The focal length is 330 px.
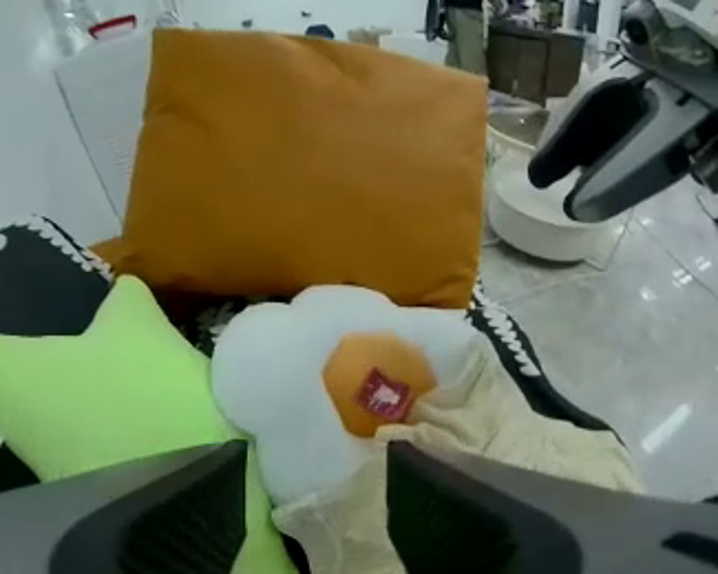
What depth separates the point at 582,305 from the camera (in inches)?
41.07

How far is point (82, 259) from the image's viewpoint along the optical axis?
37.0 centimetres

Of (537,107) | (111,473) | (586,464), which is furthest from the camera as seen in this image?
(537,107)

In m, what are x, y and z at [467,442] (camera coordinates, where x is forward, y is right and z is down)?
(0.298, 0.105, 0.147)

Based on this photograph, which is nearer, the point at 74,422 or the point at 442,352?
the point at 74,422

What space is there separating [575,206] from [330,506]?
0.983 ft

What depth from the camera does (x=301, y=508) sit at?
0.260 metres

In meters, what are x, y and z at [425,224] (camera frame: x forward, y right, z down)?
(0.442, 0.089, -0.084)

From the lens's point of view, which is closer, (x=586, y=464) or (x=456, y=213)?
(x=586, y=464)

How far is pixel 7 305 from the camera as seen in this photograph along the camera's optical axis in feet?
0.750

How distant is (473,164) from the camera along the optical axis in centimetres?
46.1

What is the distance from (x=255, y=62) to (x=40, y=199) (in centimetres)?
42.4

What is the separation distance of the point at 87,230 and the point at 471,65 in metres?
3.563

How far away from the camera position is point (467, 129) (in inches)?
17.83

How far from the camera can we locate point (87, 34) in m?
0.475

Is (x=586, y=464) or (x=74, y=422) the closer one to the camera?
(x=74, y=422)

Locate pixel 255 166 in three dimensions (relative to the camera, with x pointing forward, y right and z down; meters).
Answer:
(0.375, -0.123, -0.147)

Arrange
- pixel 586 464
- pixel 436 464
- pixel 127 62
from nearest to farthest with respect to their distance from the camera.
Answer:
pixel 436 464
pixel 586 464
pixel 127 62

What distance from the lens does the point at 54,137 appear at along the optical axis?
45.5cm

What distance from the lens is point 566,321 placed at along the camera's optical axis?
1.002 m

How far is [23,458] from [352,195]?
421 millimetres

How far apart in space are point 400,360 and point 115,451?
0.286m

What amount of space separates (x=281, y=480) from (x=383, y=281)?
27.3 centimetres
